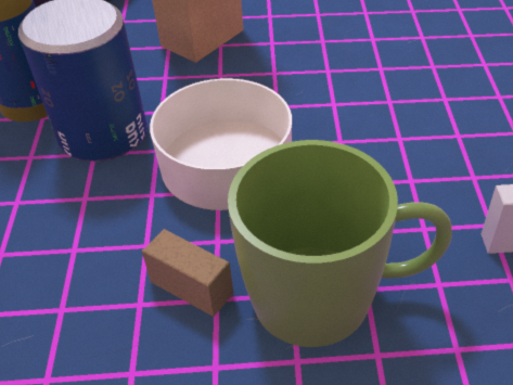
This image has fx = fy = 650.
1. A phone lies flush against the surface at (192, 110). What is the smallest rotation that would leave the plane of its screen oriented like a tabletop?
around 88°
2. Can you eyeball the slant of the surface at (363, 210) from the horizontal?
around 86°
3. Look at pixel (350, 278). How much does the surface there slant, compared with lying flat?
around 88°
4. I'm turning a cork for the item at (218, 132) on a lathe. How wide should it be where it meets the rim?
around 10.4 cm
